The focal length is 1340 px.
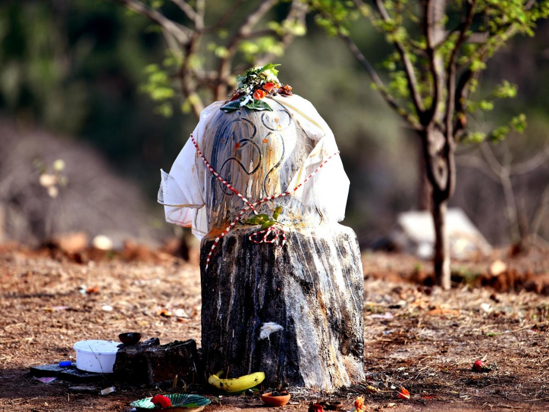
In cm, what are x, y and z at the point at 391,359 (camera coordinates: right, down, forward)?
(86, 113, 990)

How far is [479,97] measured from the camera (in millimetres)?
35469

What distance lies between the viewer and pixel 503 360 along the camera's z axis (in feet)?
31.3

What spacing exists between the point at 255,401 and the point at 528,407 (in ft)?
5.19

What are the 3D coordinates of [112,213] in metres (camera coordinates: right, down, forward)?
(-4.58, 0.20, 37.91)

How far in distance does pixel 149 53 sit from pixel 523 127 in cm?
3185

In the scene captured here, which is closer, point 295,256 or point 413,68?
point 295,256

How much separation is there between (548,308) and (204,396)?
5104 millimetres

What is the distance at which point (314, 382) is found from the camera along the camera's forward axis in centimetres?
814

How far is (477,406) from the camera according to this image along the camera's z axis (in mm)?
7789

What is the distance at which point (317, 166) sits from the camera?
8.73 m

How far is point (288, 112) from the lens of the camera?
8.80 meters

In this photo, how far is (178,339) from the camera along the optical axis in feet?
35.9

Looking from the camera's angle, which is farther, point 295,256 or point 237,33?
point 237,33

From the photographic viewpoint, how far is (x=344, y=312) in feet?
27.8

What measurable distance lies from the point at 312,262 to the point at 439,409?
1235mm

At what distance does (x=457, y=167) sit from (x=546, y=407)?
2937 centimetres

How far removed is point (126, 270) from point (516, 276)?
461 cm

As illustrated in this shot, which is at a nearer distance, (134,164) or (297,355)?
(297,355)

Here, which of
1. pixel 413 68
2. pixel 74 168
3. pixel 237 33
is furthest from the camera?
pixel 74 168

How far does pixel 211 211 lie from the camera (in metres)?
8.87

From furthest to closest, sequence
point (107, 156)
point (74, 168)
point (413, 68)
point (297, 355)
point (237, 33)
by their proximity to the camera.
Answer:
point (107, 156) → point (74, 168) → point (237, 33) → point (413, 68) → point (297, 355)

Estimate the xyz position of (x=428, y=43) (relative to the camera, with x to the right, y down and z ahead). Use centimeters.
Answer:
(150, -159, 1312)
